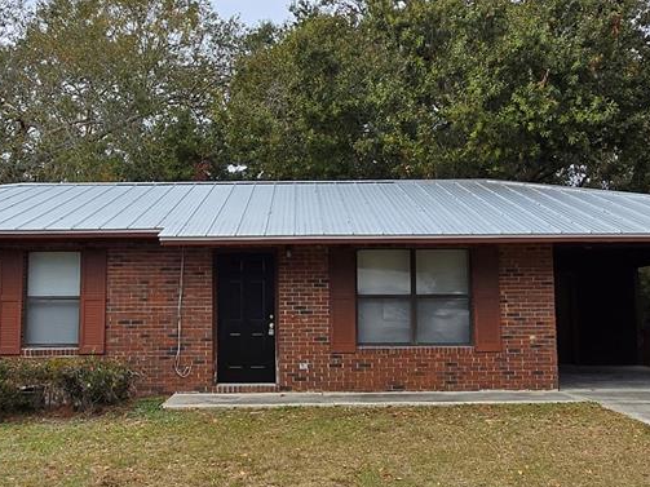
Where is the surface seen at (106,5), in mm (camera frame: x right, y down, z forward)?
(-7412, -8051, 23458)

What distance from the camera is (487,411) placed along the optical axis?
30.0 ft

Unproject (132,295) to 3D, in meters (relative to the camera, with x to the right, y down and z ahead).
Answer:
(-2.88, 0.77, 10.34)

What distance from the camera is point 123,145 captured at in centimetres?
2184

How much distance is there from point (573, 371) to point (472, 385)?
4.47 meters

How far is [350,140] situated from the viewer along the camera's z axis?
1905cm

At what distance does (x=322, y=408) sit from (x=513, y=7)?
11876 mm

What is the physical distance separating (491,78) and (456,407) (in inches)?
369

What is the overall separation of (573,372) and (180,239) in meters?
8.39

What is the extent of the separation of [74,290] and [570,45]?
1226 centimetres

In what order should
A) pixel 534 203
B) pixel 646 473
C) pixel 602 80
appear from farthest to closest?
pixel 602 80
pixel 534 203
pixel 646 473

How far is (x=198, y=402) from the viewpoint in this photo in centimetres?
960

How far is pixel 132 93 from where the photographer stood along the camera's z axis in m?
21.8

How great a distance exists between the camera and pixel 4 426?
8382 mm

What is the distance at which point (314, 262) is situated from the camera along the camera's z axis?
10.5m

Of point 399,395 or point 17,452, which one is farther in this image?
point 399,395

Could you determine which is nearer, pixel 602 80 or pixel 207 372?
pixel 207 372

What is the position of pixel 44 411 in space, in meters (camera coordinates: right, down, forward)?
(-3.78, 2.26, 9.26)

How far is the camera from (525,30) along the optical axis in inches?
632

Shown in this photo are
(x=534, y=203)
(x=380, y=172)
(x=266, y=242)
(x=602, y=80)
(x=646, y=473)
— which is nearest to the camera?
(x=646, y=473)

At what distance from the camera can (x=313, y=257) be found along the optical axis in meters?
10.5

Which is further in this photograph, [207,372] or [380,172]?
[380,172]

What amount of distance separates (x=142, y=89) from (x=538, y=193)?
13487 mm
